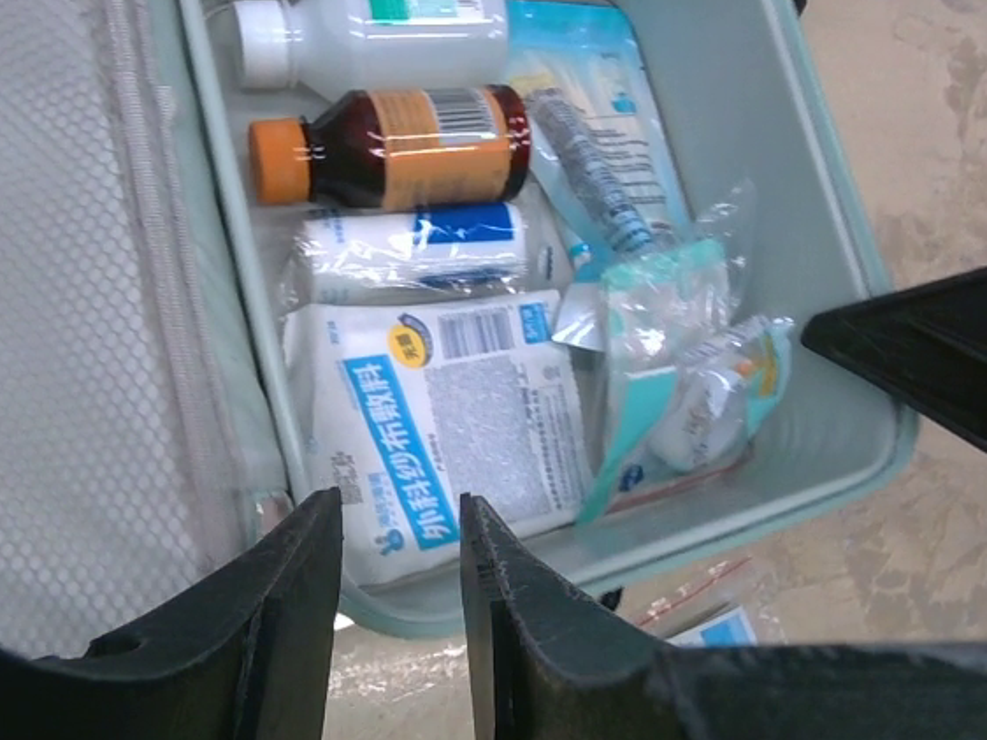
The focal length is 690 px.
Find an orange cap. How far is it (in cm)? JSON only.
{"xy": [278, 146], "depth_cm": 23.8}
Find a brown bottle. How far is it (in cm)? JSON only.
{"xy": [392, 150], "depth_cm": 23.6}
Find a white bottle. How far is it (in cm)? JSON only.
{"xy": [364, 32], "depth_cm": 25.1}
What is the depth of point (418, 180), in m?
0.24
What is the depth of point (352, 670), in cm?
25.2
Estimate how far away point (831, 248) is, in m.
0.25
